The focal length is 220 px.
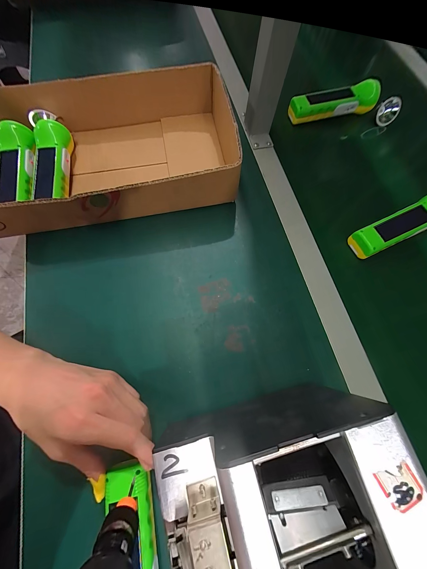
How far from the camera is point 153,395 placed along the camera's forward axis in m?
0.270

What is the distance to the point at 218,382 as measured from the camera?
0.907 feet

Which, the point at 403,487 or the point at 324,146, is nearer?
the point at 403,487

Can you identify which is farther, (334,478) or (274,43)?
(274,43)

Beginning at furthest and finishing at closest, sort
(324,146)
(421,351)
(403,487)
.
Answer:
(324,146) → (421,351) → (403,487)

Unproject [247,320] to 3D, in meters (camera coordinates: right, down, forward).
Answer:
(0.047, 0.049, 0.301)

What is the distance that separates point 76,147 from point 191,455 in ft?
1.687

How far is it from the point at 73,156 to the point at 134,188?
198 millimetres

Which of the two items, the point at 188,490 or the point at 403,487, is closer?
the point at 403,487

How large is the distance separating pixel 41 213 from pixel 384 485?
42.8 cm

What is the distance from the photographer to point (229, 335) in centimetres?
29.4

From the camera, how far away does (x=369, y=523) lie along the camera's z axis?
13.7cm

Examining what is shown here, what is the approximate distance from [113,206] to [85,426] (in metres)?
0.263

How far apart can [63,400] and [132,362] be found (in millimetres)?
86

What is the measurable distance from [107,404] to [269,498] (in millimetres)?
159

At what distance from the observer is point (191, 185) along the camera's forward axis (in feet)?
0.966

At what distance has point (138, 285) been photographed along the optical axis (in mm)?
313

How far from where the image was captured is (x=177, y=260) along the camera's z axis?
331 millimetres

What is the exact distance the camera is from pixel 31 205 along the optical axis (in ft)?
0.912

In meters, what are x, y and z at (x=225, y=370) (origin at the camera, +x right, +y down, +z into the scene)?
(0.015, 0.111, 0.281)

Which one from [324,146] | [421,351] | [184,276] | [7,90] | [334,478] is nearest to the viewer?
[334,478]

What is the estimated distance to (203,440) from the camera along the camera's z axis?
0.191m

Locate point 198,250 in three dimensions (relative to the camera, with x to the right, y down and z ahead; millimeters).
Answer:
(-23, -52, 337)
